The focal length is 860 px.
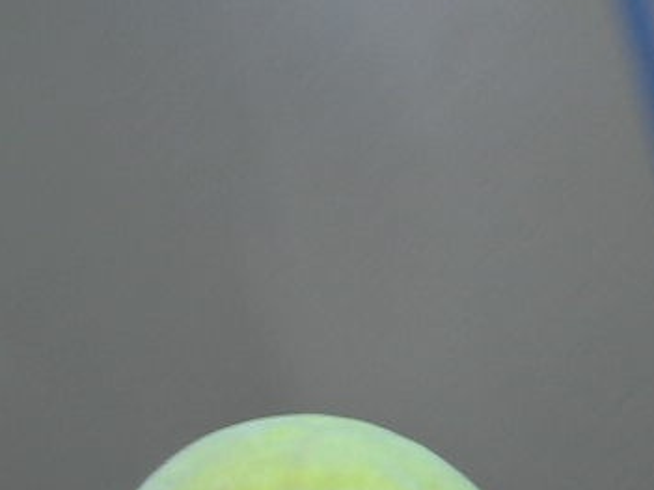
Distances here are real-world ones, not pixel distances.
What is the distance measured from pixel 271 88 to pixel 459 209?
80 mm

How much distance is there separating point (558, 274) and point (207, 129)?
0.133 m

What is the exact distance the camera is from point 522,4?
0.311 m

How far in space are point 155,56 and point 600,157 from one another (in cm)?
16.2

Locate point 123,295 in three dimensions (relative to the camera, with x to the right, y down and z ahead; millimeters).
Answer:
(-75, 18, 310)

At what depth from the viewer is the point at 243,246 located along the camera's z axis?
1.016 ft

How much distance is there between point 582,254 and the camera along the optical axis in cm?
30.6

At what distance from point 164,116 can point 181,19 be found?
0.036m

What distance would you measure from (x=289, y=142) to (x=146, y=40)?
66mm

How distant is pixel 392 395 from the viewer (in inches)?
12.03

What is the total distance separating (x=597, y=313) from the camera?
1.001ft

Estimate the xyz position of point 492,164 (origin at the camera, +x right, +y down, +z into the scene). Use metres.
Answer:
(0.057, -0.028, 0.309)

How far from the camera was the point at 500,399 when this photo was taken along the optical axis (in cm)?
30.4

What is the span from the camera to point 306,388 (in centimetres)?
30.7

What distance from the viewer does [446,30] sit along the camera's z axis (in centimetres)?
31.1

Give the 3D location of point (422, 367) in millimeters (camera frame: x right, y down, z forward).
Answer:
(33, 43, 306)

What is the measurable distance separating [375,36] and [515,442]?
0.494ft

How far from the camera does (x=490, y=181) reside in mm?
308
